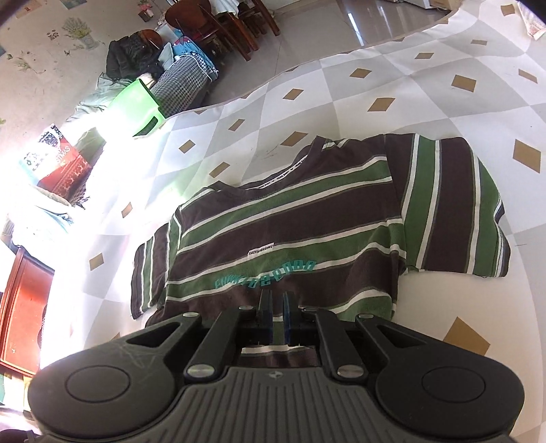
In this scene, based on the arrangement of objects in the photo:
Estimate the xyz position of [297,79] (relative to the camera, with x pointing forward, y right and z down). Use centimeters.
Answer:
(56.9, 5.9, -41.1)

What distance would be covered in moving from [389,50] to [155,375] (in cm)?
75.1

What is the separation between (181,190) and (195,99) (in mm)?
1169

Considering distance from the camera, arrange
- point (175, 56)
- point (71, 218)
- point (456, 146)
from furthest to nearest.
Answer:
point (175, 56), point (71, 218), point (456, 146)

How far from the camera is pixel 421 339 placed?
0.221ft

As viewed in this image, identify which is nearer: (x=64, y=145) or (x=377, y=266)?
(x=377, y=266)

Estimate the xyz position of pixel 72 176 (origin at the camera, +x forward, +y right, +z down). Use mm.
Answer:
(767, -815, -246)

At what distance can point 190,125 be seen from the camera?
72.7cm

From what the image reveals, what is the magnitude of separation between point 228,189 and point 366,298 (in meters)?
0.277

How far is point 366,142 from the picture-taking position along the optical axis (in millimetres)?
292

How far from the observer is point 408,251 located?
212 millimetres

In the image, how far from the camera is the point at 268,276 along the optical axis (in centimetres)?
27.7

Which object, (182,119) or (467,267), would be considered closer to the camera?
(467,267)

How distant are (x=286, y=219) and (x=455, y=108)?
30.5cm

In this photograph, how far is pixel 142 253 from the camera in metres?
0.464

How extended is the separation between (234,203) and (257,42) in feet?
8.665

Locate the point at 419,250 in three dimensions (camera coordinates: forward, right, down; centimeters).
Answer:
(20.9, 13.4, 1.3)

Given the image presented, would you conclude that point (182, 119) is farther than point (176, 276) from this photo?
Yes

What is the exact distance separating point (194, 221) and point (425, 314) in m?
0.346

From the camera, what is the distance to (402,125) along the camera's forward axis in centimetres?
29.9

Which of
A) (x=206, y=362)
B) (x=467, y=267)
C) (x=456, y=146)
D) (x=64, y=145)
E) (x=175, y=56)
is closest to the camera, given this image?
(x=206, y=362)

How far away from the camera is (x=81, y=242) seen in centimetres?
58.7

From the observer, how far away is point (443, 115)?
0.894 ft
